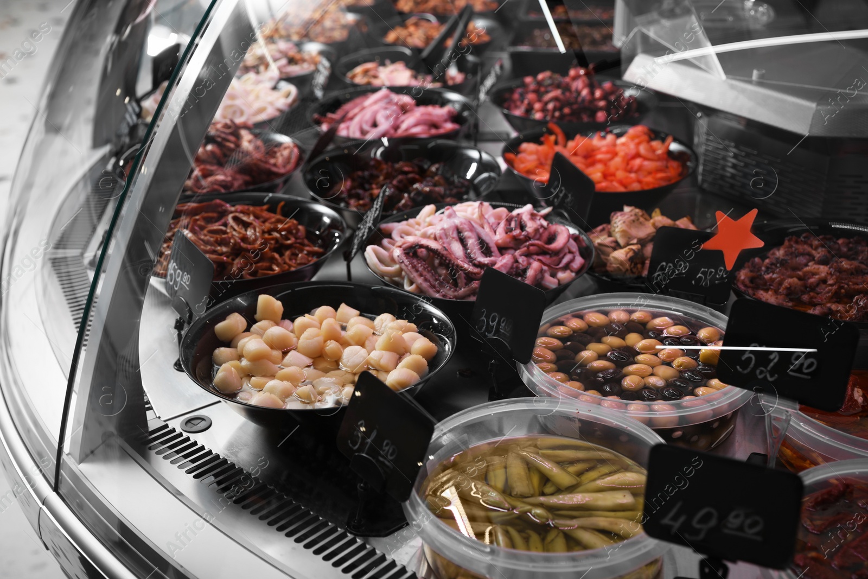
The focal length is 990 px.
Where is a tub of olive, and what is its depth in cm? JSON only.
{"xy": [640, 363], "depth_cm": 81.9}
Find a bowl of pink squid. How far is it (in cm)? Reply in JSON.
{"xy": [476, 247], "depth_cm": 96.6}
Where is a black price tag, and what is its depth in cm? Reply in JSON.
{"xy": [722, 507], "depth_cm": 59.8}
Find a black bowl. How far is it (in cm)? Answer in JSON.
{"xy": [297, 307], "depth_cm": 92.7}
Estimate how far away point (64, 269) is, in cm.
98.4
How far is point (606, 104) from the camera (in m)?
1.31
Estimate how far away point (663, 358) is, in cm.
82.4
